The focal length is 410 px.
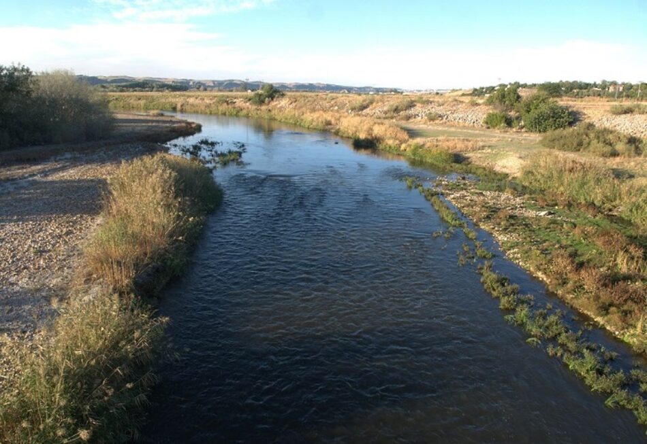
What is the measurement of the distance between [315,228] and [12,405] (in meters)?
16.9

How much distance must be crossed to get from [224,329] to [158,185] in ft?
31.1

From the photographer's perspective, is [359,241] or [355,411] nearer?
[355,411]

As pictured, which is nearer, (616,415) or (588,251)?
(616,415)

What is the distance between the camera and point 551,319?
14.6 m

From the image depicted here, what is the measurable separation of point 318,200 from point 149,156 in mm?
11440

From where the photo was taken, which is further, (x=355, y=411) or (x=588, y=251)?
(x=588, y=251)

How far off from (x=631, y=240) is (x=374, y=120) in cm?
4854

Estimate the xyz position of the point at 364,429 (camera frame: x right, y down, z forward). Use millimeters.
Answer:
(1016, 5120, 10047)

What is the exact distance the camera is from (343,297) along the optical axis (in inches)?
629

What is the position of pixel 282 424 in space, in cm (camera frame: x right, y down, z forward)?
(-102, 503, 1009)

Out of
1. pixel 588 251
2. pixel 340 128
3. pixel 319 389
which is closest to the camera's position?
pixel 319 389

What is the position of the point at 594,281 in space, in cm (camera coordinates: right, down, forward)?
(1076, 236, 1620)

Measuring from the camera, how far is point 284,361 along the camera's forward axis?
482 inches

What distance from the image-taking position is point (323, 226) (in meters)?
23.9

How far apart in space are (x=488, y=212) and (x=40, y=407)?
24.9 meters

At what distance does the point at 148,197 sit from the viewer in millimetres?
18312

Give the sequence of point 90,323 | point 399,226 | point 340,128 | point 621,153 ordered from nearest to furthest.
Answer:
point 90,323
point 399,226
point 621,153
point 340,128

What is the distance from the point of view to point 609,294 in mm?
15398

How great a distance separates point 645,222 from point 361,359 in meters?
19.6

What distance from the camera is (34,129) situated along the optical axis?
122 feet

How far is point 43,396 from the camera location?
764 cm

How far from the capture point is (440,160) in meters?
43.3
